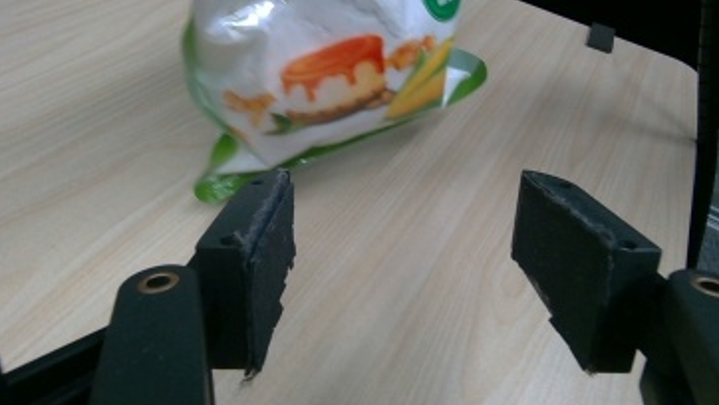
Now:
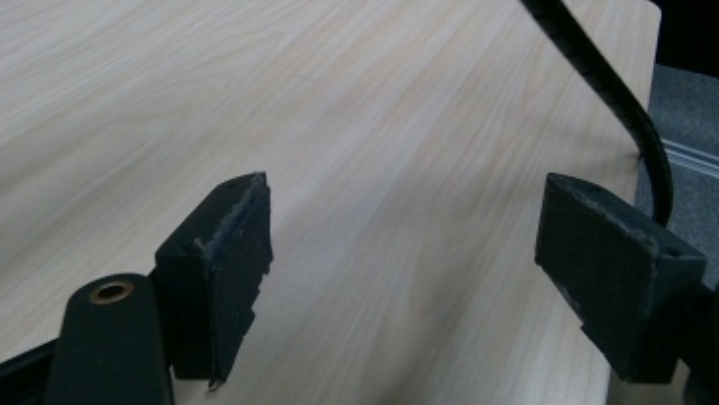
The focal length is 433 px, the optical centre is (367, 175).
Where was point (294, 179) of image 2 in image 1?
[339, 234]
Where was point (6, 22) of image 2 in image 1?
[39, 19]
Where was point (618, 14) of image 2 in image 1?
[661, 79]
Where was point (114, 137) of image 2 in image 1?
[150, 166]
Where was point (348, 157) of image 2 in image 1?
[395, 214]
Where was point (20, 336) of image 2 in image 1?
hidden
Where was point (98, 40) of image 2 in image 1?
[135, 50]
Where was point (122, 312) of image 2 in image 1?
on the gripper
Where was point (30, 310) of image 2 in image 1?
hidden
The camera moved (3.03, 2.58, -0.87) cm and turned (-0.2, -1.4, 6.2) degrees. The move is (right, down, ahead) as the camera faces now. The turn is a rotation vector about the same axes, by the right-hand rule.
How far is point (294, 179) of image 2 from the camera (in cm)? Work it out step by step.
In image 1: (339, 234)
Lens distortion: small
With the camera's turn undone = (339, 234) rotated by (0.2, 1.4, -6.2) degrees = (356, 235)
Shift in x = 356 − 294 = 62 px
Pixels from centre = 356 − 367 = -11 px
Depth = (focal length × move right − pixels from centre × move ahead) ÷ shift = (433 × 3.03 − (-11) × (-0.87)) ÷ 62 = (1311.99 − 9.57) ÷ 62 = 1302.42 ÷ 62 = 21.0 cm
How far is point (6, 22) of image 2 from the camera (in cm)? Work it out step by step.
In image 1: (39, 19)
Lens distortion: small
With the camera's turn undone = (39, 19) rotated by (0.2, 1.4, -6.2) degrees = (40, 55)
Shift in x = 40 − 6 = 34 px
Pixels from centre = 40 − 367 = -327 px
Depth = (focal length × move right − pixels from centre × move ahead) ÷ shift = (433 × 3.03 − (-327) × (-0.87)) ÷ 34 = (1311.99 − 284.49) ÷ 34 = 1027.5 ÷ 34 = 30.2 cm
